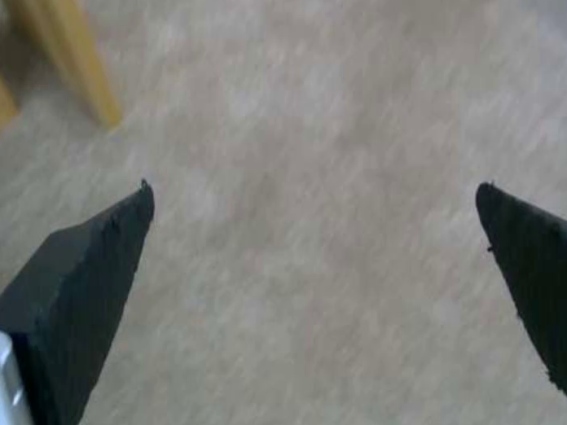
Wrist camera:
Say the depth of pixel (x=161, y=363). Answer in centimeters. 45 cm.
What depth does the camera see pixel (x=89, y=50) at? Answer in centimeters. 56 cm.
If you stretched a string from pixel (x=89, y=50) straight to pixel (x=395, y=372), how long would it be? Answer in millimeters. 514 mm.
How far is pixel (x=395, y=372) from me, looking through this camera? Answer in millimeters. 429 mm.
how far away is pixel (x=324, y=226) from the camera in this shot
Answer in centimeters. 52 cm.
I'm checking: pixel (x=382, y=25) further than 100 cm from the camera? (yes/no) No.
